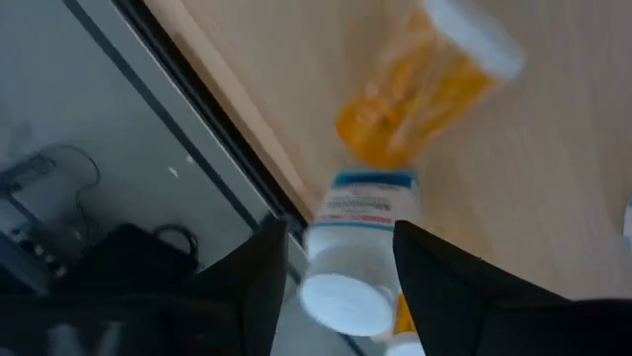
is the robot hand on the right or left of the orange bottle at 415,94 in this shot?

left

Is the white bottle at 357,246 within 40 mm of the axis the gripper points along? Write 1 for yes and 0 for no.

1

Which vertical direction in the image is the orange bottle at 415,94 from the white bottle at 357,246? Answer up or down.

up

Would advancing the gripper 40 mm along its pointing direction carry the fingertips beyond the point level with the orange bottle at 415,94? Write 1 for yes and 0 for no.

1

